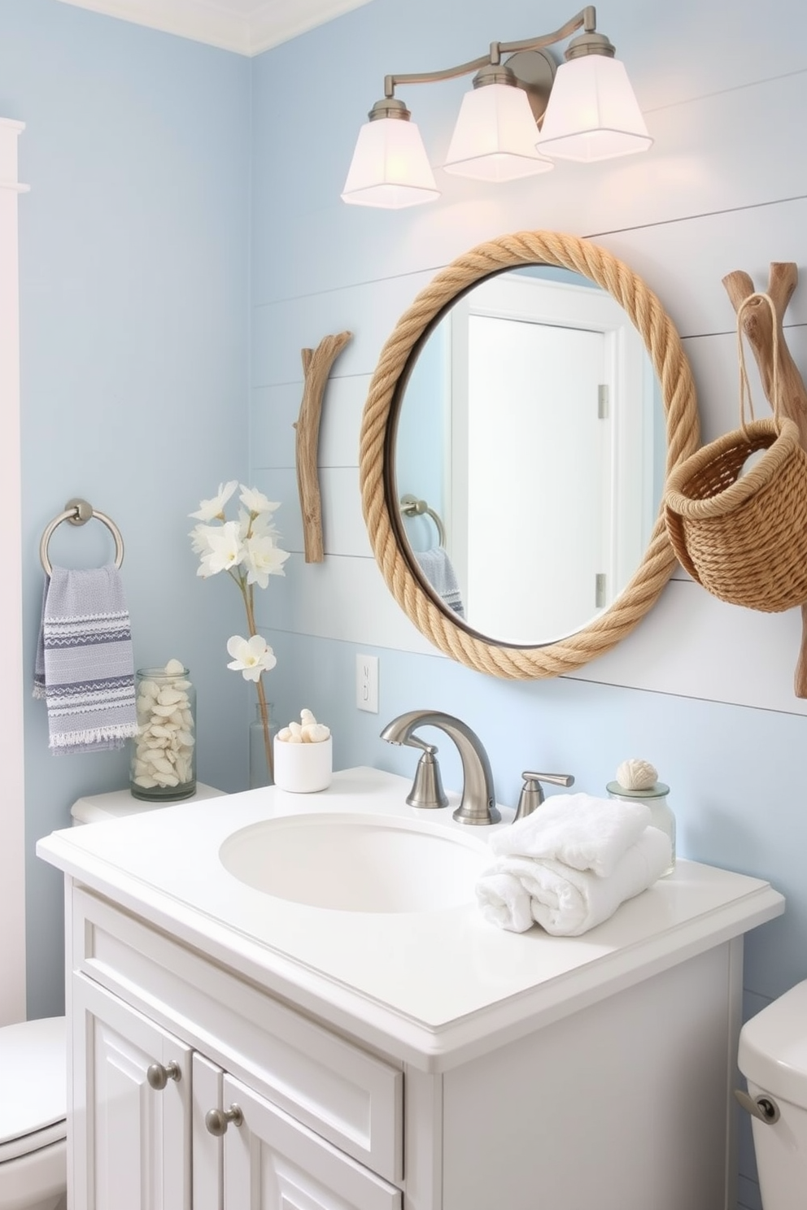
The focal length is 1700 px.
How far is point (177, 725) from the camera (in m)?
2.704
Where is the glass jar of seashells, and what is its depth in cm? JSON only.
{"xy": [163, 734], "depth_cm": 268.2}
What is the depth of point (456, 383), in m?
2.405
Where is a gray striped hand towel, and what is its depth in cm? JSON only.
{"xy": [85, 661], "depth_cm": 262.1}
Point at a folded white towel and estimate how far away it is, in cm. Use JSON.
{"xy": [571, 887], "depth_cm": 193.3}
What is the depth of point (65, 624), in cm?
260.7
